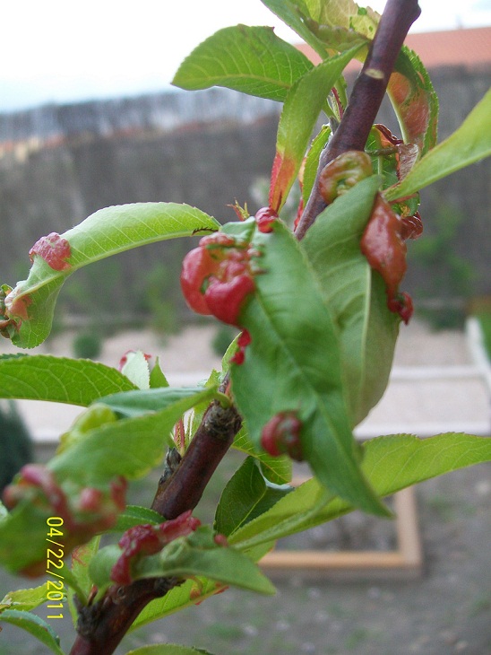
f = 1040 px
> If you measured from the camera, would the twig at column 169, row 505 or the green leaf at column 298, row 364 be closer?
The green leaf.
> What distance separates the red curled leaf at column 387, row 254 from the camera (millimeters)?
About 282 mm.
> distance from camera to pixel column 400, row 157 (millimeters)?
About 327 mm.
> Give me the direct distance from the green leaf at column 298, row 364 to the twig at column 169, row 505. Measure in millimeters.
About 84 mm.
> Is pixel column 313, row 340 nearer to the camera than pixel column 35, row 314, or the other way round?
Pixel column 313, row 340.
